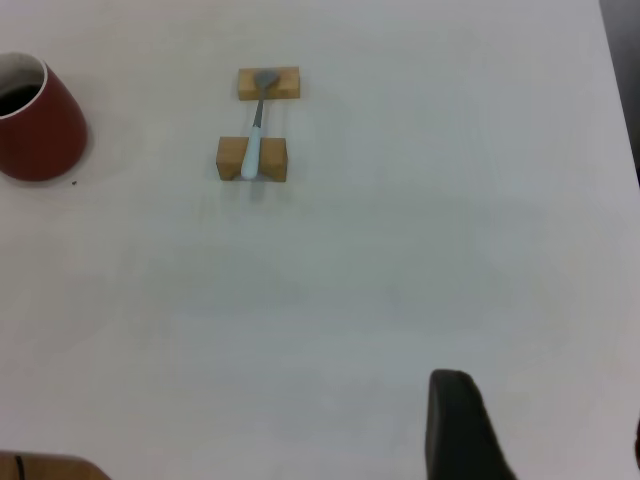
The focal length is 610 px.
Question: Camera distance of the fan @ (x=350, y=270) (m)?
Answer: Not found

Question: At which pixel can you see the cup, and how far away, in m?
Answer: (x=43, y=135), 0.542 m

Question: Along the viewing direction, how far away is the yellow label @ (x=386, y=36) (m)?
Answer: No yellow label in view

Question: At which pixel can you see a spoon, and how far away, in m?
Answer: (x=255, y=140), 0.548 m

